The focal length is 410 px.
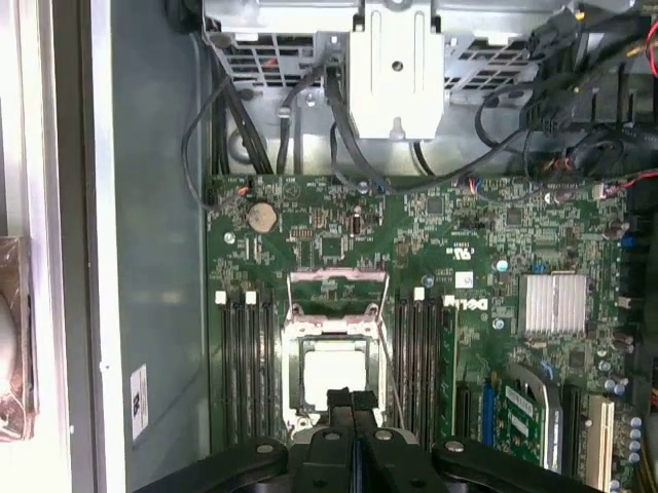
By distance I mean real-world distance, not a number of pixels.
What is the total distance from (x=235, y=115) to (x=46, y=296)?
0.201 metres

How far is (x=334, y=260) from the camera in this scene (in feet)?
0.971

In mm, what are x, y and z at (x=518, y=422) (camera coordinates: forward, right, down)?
(258, 122, 110)

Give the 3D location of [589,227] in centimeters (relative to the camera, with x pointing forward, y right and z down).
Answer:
(29.9, 19.4, -1.8)

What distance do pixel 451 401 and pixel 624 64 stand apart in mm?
221

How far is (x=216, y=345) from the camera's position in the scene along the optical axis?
0.297 meters

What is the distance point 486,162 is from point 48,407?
37.8 cm

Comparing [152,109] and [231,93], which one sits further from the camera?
[231,93]

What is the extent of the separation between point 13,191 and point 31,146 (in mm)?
36

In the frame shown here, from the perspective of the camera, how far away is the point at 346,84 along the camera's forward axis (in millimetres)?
213

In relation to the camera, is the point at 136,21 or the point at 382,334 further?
the point at 382,334

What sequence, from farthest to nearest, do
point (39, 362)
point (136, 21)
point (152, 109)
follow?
point (39, 362)
point (152, 109)
point (136, 21)

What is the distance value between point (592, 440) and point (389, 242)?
21.4cm

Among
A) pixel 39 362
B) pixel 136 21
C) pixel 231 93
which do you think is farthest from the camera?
pixel 39 362

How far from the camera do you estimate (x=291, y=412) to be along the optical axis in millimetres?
300

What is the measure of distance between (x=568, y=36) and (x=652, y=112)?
0.070 m

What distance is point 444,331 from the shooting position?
28.7 cm

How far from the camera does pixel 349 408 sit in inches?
5.68

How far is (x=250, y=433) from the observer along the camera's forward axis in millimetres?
300

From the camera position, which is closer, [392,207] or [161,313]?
[161,313]

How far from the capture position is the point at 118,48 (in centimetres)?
16.3

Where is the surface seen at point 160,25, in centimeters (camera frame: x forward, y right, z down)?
(20.9, -8.7, -11.8)

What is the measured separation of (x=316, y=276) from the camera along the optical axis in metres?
0.296
